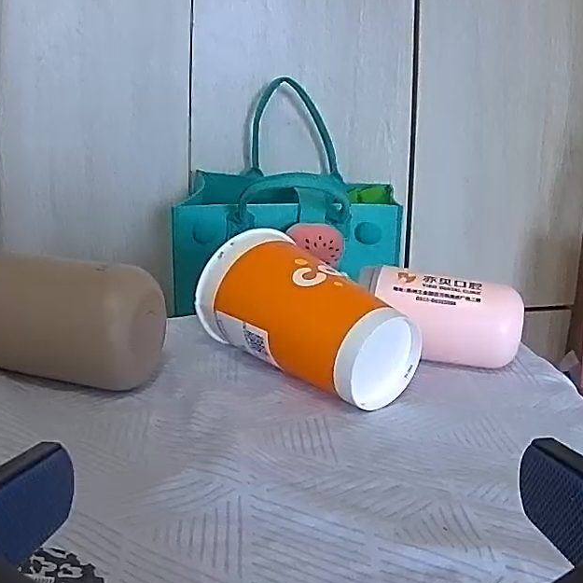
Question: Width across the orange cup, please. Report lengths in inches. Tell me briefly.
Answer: Around 2.7 in, I'd say.

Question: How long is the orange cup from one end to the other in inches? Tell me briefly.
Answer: It measures roughly 5.9 in.

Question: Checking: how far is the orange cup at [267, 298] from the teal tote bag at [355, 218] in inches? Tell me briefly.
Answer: 18.5 in or so.

